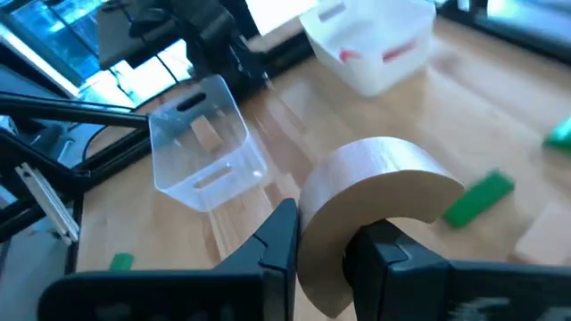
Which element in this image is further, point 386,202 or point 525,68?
point 525,68

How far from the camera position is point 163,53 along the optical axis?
0.81 meters

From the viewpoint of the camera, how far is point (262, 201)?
40.2 cm

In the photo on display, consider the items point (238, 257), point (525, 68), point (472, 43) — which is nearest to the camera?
point (238, 257)

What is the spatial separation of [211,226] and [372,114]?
282 mm

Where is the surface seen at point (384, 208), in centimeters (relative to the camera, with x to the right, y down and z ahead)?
(2.6, 1.3, 8.1)

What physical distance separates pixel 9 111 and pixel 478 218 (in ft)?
2.08

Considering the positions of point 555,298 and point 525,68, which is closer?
point 555,298

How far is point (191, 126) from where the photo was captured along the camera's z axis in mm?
529

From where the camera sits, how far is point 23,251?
51.3 cm

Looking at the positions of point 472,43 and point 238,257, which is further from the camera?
point 472,43

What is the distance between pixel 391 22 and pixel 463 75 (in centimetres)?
16.3

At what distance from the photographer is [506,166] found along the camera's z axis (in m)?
0.32

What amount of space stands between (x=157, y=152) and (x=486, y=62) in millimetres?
494

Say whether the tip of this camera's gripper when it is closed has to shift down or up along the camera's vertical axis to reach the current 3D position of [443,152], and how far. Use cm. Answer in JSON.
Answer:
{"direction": "up", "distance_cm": 2.8}

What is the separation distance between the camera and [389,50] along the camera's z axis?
0.39 meters

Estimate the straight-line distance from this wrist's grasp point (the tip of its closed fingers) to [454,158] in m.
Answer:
0.30

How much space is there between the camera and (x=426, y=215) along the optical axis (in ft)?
0.28

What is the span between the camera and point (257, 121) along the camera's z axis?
0.51 metres

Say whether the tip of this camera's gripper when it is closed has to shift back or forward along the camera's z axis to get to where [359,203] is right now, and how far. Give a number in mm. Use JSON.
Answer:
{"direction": "back", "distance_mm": 29}

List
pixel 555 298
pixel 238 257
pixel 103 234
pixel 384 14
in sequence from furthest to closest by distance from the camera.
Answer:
pixel 384 14 > pixel 103 234 > pixel 238 257 > pixel 555 298

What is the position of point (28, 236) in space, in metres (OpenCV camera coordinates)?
(-0.493, 0.142, 0.536)

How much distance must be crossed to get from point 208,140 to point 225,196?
0.391 ft

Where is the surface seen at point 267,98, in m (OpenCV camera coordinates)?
(-0.045, -0.116, 0.535)

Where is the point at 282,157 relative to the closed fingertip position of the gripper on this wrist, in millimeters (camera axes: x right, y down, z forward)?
(-24, -24, 327)

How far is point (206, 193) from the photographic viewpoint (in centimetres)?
39.3

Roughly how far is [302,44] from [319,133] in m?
0.23
